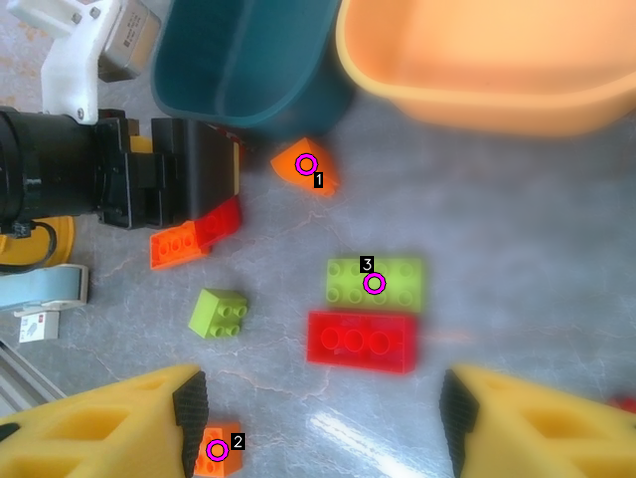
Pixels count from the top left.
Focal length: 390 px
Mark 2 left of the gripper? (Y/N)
Y.
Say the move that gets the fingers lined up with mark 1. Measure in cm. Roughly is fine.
left: 1 and up: 0
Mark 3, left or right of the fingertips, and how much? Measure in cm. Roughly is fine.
right: 3
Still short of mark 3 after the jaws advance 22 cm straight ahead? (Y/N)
N.
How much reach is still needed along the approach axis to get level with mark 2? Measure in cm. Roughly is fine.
11
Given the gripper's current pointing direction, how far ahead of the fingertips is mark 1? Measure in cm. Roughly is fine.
18
